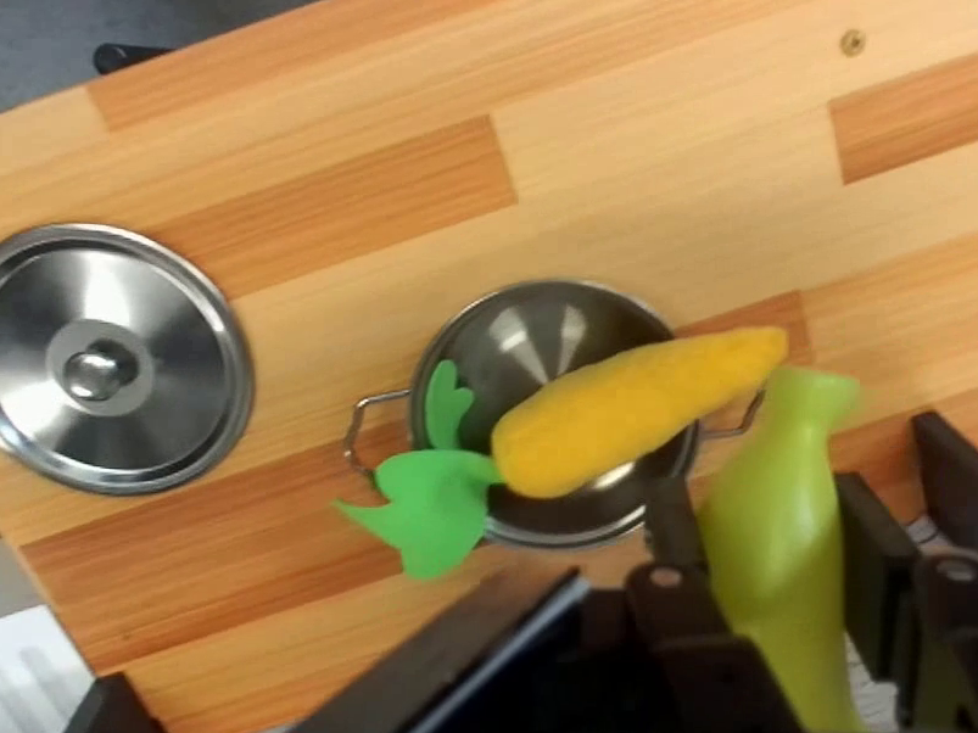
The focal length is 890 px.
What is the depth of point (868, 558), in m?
0.146
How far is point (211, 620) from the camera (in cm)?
35.7
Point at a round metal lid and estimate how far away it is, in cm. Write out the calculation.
Position in the image: (99, 351)
Edges: (101, 225), (101, 492)
Apparent size = 492 - 225 = 267 px
True size ≈ 9.6 cm
Distance from the camera = focal length * true size / apparent size = 890 * 9.6 / 267 = 32.0 cm
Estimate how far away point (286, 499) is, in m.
0.339
